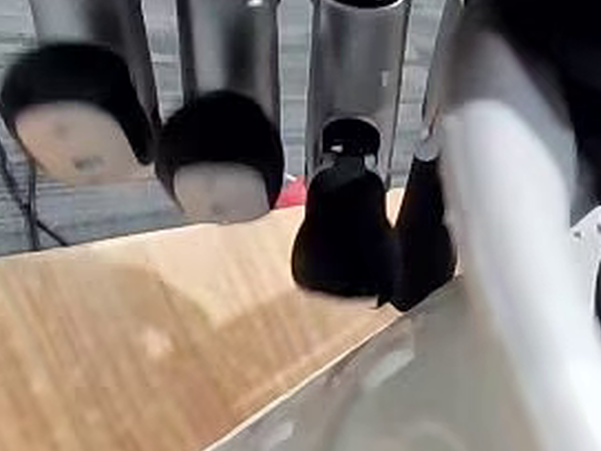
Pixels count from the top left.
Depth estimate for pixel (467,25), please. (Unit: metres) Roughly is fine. roughly 0.06 m
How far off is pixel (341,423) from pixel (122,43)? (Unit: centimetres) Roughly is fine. roughly 8 cm
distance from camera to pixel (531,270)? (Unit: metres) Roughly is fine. roughly 0.04 m
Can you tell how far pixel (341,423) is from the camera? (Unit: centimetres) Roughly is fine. roughly 7 cm
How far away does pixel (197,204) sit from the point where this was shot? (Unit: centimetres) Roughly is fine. roughly 13 cm
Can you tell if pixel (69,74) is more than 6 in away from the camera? nope
